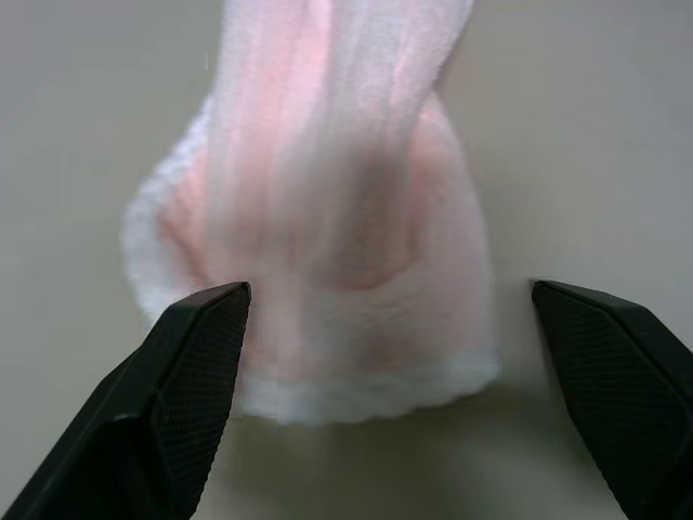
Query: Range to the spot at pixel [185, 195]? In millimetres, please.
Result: 109
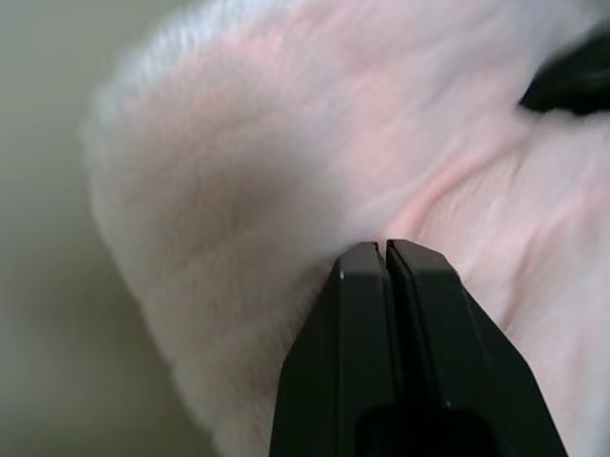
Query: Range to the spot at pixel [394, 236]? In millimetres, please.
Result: 99
